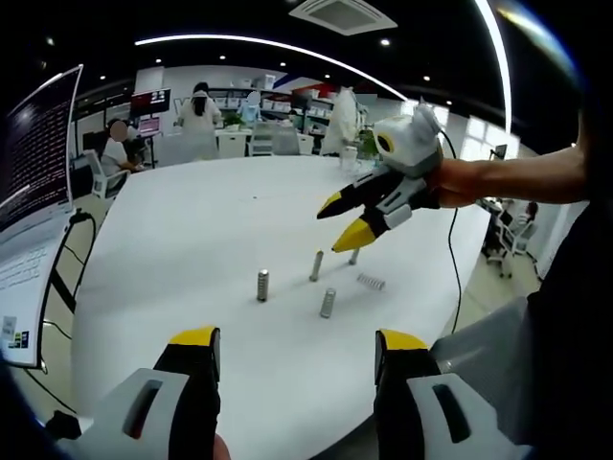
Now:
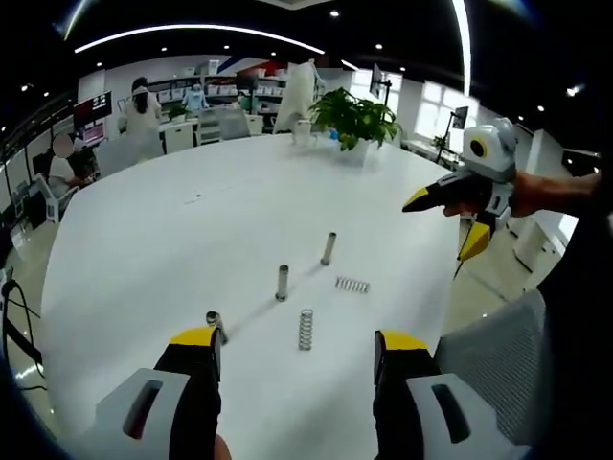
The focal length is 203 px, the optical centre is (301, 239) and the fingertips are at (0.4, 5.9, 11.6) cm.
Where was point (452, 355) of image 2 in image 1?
[450, 350]
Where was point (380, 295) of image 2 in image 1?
[393, 293]
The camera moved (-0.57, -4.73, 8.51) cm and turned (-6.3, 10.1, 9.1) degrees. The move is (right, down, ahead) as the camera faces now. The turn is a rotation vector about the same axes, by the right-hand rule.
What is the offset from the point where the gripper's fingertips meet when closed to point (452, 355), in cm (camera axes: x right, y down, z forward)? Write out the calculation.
Same point in image 1: (450, 350)
Lens distortion: too large to triangulate
Depth by eye: about 18.6 cm
Right of the camera: about 20.8 cm
Down from the camera: about 16.0 cm
From the fingertips = (right, down, depth) - fingertips = (20.8, 16.0, 18.6) - (0.4, 5.9, 11.6) = (20.4, 10.1, 7.0) cm
If I closed now, would that point be between the fingertips? no
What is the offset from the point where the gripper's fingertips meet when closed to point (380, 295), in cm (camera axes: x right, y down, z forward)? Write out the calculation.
Same point in image 1: (393, 293)
Lens distortion: small
With the camera's turn undone = (393, 293) rotated by (6.3, -10.1, -9.1) degrees = (356, 256)
Shift in y = 256 - 295 = -39 px
Pixels from centre = 256 - 239 = 17 px
Depth = (focal length * move down - pixels from centre * move ahead) / shift = (203 * (-4.73) - 17 * 8.51) / (-39) = (-960.19 - 144.67) / (-39) = -1104.86 / (-39) = 28.3 cm
Right of the camera: about 12.0 cm
Down from the camera: about 8.6 cm
From the fingertips = (right, down, depth) - fingertips = (12.0, 8.6, 28.3) - (0.4, 5.9, 11.6) = (11.6, 2.7, 16.7) cm
If I closed now, would that point be between the fingertips? no
